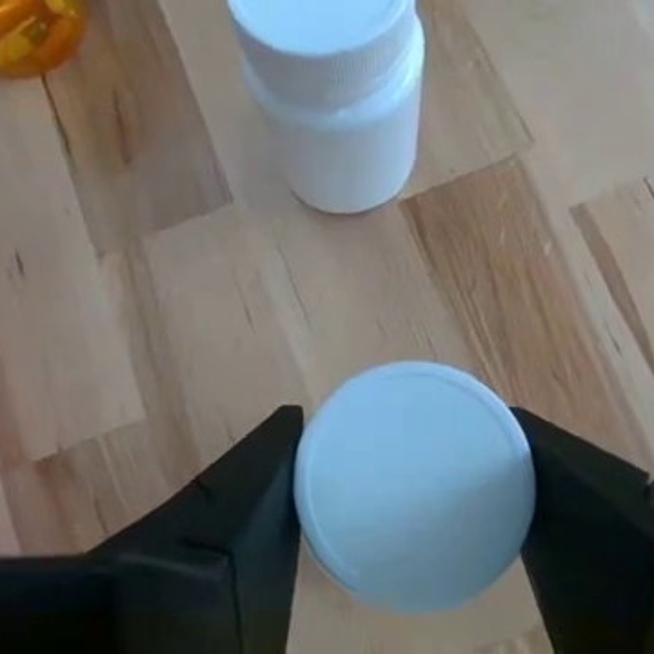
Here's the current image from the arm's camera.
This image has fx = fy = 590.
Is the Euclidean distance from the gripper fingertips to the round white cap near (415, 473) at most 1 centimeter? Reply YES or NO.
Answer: NO
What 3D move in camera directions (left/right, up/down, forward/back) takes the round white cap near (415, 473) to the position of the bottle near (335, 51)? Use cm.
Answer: left 1.2, up 6.9, forward 1.8
